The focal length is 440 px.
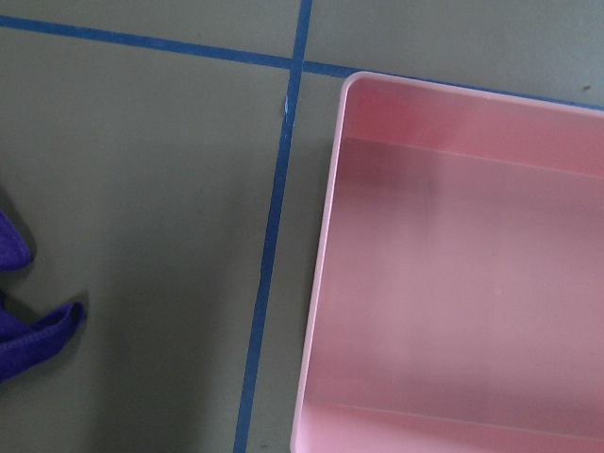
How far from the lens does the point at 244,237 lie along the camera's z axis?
0.367 metres

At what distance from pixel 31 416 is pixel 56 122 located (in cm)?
24.3

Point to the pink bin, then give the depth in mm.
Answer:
[453, 117], 312 mm

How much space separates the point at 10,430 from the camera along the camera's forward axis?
0.348 m

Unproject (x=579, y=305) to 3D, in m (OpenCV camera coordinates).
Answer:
(0.235, 0.068, 0.369)

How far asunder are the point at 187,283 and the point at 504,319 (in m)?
0.266

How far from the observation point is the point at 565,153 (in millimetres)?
350

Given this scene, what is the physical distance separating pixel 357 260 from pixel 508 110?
0.159m

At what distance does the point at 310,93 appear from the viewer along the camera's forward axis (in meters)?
0.380

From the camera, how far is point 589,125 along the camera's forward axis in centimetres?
29.9

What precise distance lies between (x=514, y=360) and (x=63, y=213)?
15.56 inches

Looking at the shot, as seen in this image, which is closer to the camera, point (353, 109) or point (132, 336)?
point (353, 109)

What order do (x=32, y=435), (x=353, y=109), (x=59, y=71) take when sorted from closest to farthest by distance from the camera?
(x=353, y=109) < (x=32, y=435) < (x=59, y=71)

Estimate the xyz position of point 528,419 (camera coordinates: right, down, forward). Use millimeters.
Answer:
(187, 161, 359)

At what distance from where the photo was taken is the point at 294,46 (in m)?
0.383

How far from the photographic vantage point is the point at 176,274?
1.190ft

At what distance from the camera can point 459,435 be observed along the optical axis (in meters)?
0.344

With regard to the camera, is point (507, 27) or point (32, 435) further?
point (507, 27)
